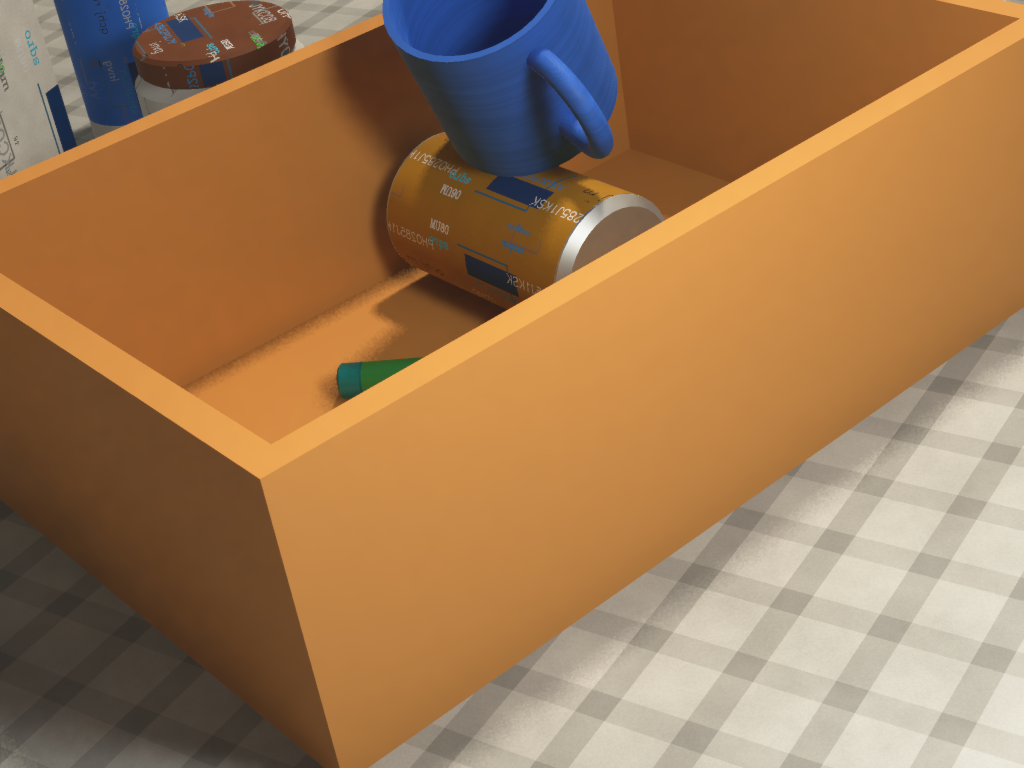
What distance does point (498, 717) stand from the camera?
1.877 feet

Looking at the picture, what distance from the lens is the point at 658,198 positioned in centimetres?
85.5

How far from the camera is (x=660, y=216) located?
0.738 meters

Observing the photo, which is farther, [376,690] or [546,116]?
[546,116]

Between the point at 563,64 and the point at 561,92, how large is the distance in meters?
0.012

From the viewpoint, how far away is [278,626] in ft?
1.760

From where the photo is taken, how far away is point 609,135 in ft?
2.263

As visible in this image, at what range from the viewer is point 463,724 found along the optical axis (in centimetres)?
57.2

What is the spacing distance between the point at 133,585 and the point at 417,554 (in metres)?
0.141

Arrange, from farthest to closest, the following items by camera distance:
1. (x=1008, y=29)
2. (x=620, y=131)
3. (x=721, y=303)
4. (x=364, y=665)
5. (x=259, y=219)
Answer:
(x=620, y=131) → (x=259, y=219) → (x=1008, y=29) → (x=721, y=303) → (x=364, y=665)

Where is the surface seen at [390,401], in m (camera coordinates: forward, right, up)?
(0.517, -0.036, -0.005)

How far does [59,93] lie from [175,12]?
1.183 feet

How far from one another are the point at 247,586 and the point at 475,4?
0.321m

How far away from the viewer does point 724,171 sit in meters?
0.858

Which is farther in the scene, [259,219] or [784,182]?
[259,219]

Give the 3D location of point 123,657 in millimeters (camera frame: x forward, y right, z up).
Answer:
(626, -138, -97)

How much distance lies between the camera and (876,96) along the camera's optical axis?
2.489 ft

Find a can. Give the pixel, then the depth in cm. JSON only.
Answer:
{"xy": [505, 223], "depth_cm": 73.5}
